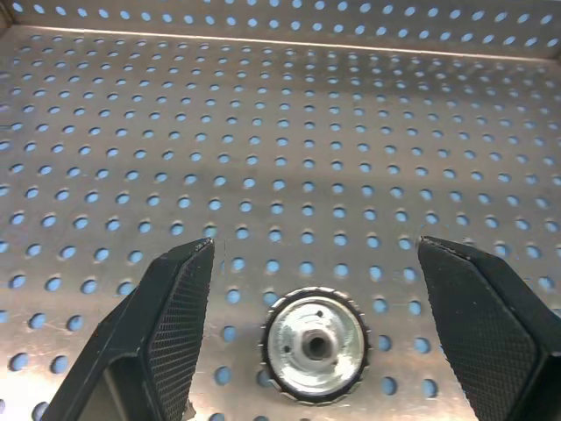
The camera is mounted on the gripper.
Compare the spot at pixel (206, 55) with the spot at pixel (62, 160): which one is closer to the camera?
The nearer one is the spot at pixel (62, 160).

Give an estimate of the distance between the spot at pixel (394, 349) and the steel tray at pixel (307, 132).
About 5.4 inches apart.

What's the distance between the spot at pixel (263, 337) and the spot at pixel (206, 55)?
It comes to 8.4 inches.

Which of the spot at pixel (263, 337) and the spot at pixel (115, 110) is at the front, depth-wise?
The spot at pixel (263, 337) is nearer.

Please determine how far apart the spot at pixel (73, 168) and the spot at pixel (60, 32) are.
5.7 inches

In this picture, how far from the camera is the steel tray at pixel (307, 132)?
The depth is 8.9 inches.

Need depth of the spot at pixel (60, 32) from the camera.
10.6 inches or so.

